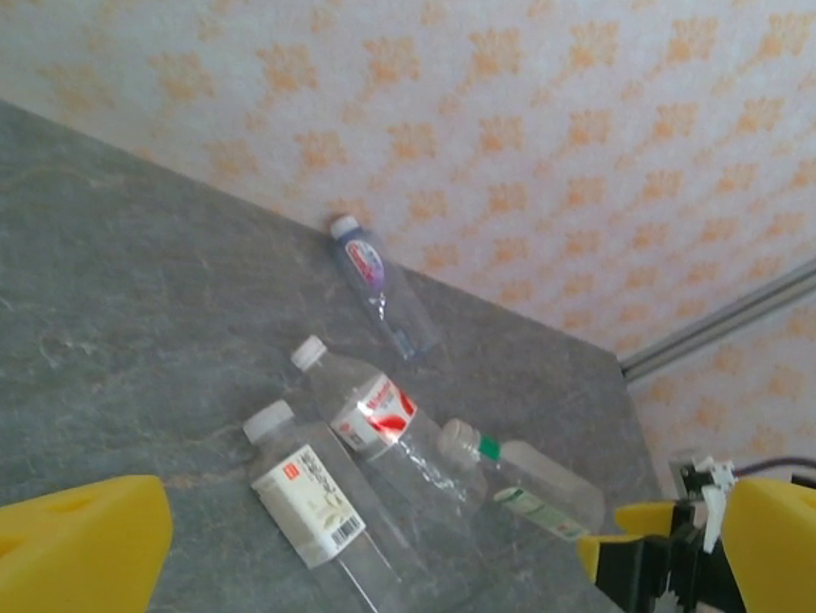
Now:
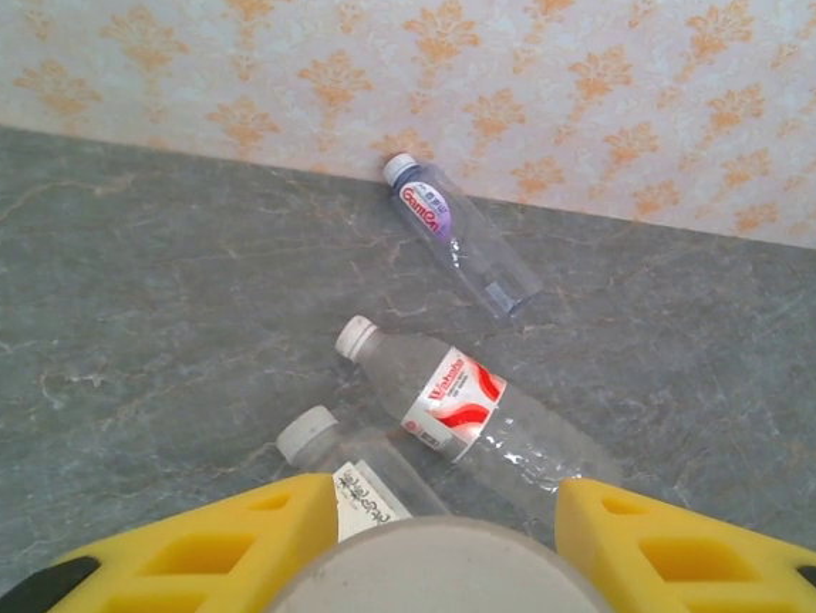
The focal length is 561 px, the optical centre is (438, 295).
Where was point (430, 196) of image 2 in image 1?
[370, 255]
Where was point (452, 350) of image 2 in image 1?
[382, 374]
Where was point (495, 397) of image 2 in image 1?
[410, 414]
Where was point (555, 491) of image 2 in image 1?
[442, 488]
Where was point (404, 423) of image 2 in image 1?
[337, 425]
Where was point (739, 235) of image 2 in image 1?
[563, 330]
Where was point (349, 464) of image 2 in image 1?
[307, 446]
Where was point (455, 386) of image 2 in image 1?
[385, 400]
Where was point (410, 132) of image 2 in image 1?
[359, 201]
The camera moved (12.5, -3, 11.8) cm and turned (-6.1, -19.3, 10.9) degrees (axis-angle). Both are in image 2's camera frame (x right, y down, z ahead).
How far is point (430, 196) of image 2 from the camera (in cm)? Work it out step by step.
Same point in image 1: (370, 255)
Lens distortion: small
With the camera's turn undone = (370, 255) rotated by (6.1, 19.3, -10.9) degrees = (548, 189)
Shift in x = 548 - 430 = 118 px
Pixels from centre = 548 - 438 = 110 px
Depth = (focal length × move right - pixels from centre × move ahead) / shift = (561 × 12.5 - 110 × 11.8) / 118 = (7012.5 - 1298) / 118 = 5714.5 / 118 = 48.4 cm
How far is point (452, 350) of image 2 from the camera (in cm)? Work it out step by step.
Same point in image 1: (382, 374)
Lens distortion: small
With the camera's turn undone = (382, 374) rotated by (6.1, 19.3, -10.9) degrees = (583, 306)
Shift in x = 583 - 452 = 131 px
Pixels from centre = 583 - 438 = 145 px
Depth = (focal length × move right - pixels from centre × move ahead) / shift = (561 × 12.5 - 145 × 11.8) / 131 = (7012.5 - 1711) / 131 = 5301.5 / 131 = 40.5 cm
